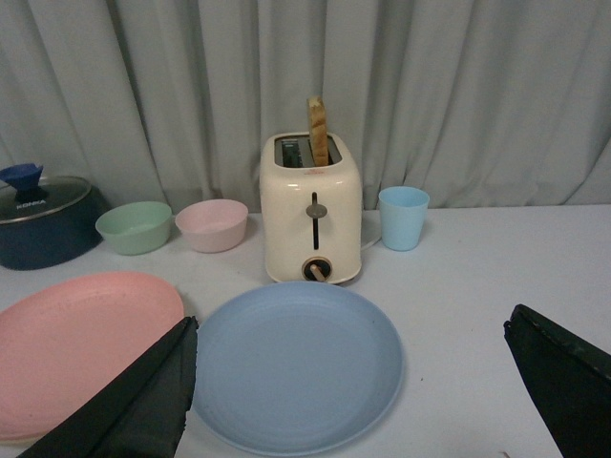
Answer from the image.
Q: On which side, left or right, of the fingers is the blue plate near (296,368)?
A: For the blue plate near (296,368), it's left.
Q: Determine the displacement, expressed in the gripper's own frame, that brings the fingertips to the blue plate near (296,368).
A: You'd move 0.019 m to the left, 0.256 m down and 0.201 m forward.
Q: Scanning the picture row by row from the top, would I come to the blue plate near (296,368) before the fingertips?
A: No.
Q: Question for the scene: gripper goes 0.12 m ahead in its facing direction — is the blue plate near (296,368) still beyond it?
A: yes
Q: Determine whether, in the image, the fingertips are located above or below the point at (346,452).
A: The fingertips appear above the point at (346,452) in the image.
